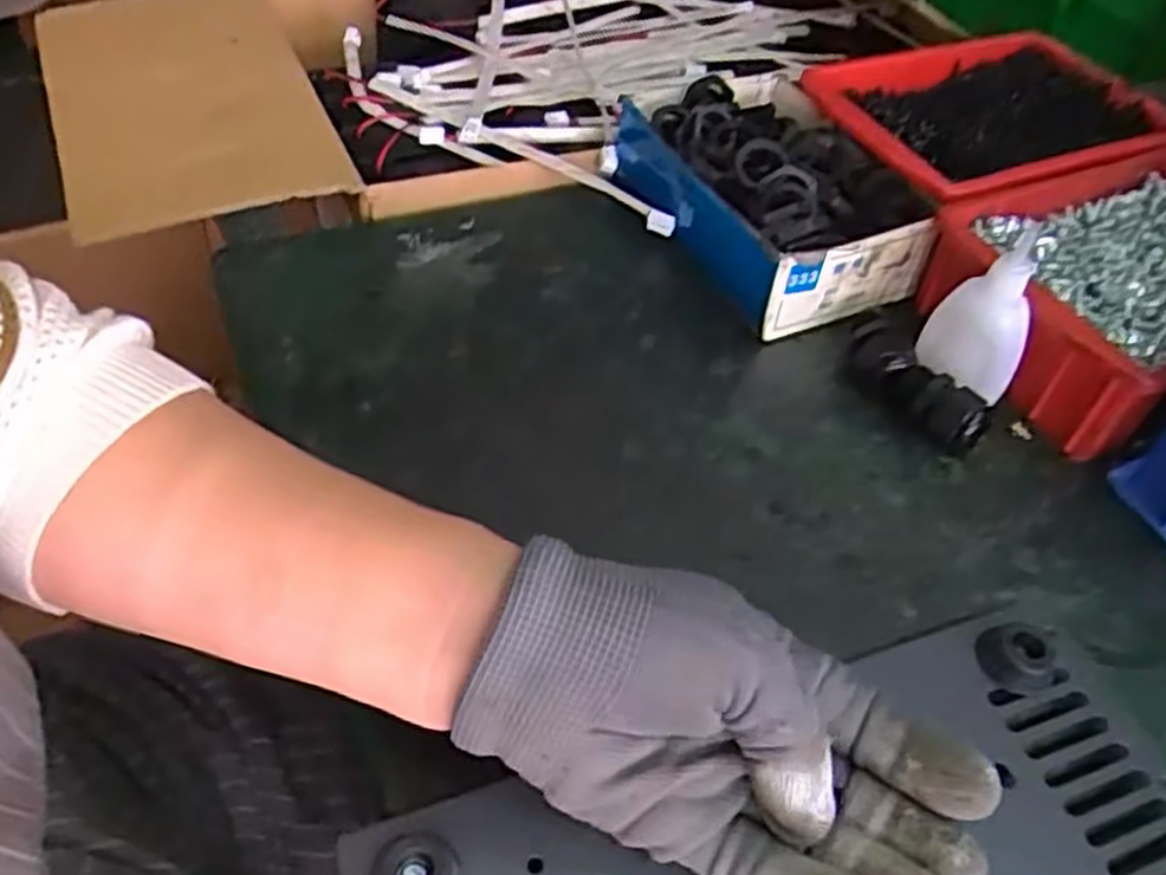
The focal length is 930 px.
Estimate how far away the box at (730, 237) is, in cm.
49.8
